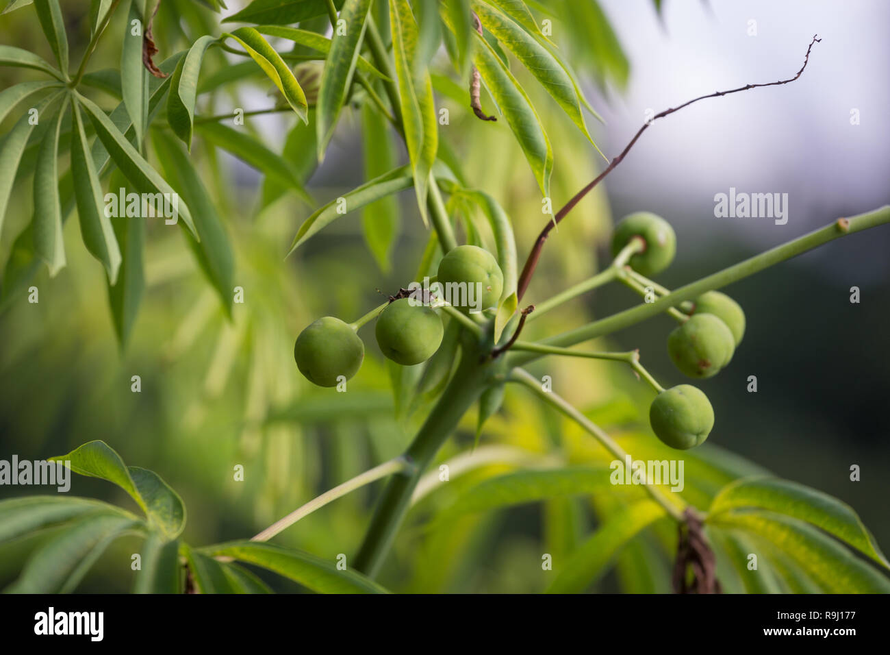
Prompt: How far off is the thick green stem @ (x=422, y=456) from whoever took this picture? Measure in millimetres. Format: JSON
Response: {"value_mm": 353}

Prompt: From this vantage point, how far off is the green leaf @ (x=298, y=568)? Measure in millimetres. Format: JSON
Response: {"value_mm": 304}

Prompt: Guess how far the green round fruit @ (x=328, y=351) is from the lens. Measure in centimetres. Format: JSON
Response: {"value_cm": 29.9}

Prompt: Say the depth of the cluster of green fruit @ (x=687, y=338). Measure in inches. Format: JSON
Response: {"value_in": 13.0}

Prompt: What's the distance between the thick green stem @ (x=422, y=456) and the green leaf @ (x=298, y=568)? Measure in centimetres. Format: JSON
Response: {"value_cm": 6.8}

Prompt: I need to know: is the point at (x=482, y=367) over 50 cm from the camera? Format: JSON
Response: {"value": false}

